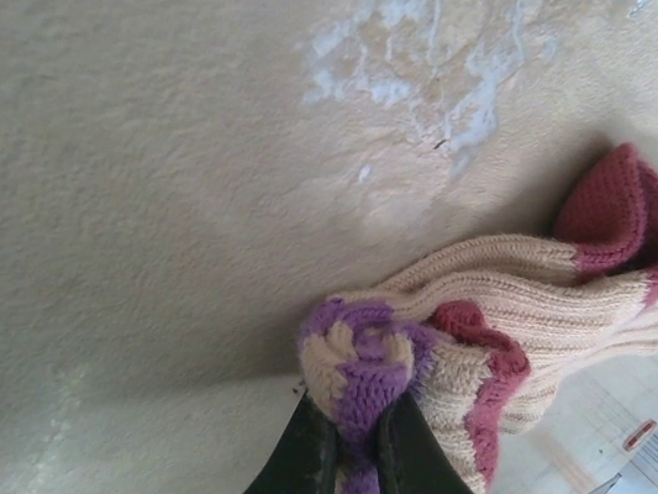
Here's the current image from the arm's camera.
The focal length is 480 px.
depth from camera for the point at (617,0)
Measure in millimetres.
Close to 83 millimetres.

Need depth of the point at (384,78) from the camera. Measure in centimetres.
Around 7 centimetres.

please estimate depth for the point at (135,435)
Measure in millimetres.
Depth: 86 millimetres.

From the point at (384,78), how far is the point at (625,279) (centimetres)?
Looks like 7 centimetres.

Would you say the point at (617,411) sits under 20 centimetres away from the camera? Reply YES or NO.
NO

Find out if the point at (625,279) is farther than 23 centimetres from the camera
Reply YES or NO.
NO

